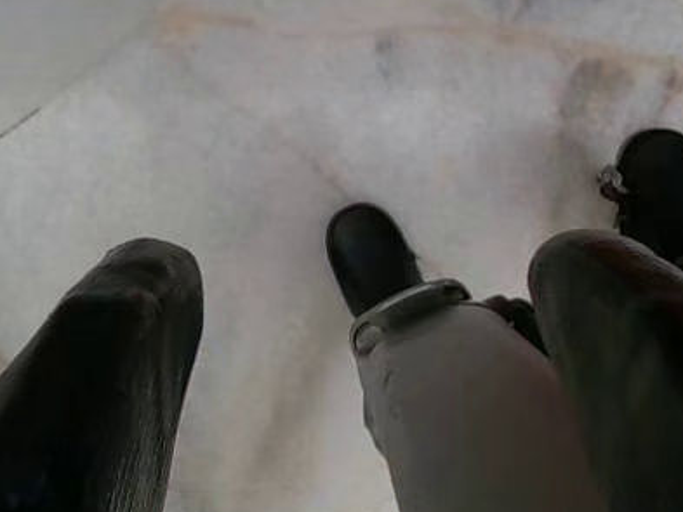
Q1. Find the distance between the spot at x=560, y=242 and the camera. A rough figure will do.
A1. Roughly 10 centimetres

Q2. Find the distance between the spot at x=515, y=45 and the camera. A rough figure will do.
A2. Roughly 63 centimetres

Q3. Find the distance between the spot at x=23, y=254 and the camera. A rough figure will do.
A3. Roughly 63 centimetres

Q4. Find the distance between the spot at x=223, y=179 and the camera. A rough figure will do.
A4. Roughly 63 centimetres

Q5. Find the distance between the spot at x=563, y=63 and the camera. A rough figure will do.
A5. Roughly 63 centimetres

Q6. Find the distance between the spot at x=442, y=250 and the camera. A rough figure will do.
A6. Roughly 65 centimetres

